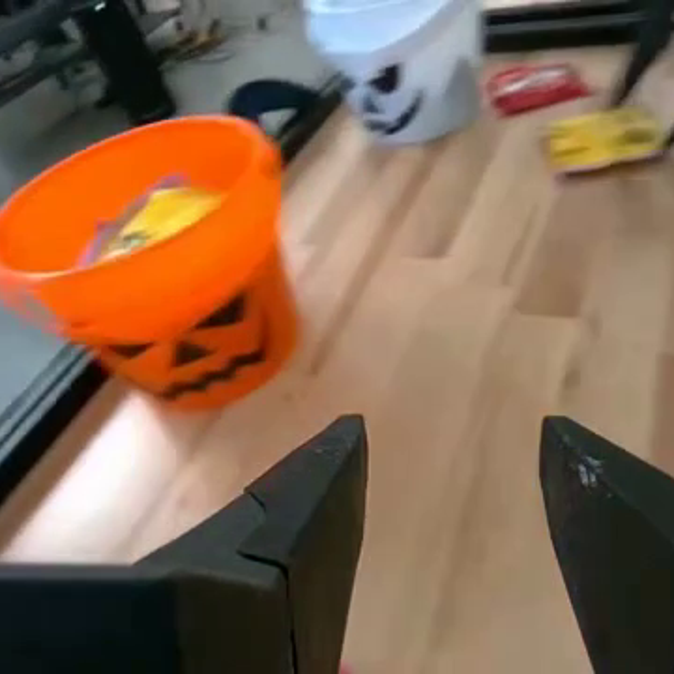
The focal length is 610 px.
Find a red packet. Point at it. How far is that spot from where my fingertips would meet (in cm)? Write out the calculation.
Where the fingertips would meet: at (460, 448), depth ≈ 11.0 cm
Red packet: at (527, 87), depth ≈ 52.9 cm
Ahead = object depth - fingertip depth = 52.9 - 11.0 = 41.9 cm
Right of the fingertips ≈ 9.7 cm
Down from the fingertips ≈ -24.2 cm
Straight-line distance = √(ahead² + right² + down²) = √(41.9² + 9.7² + (-24.2)²) = 49.3 cm
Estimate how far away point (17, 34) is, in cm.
305.2
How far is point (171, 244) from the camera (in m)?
0.26
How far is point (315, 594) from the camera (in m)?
0.07
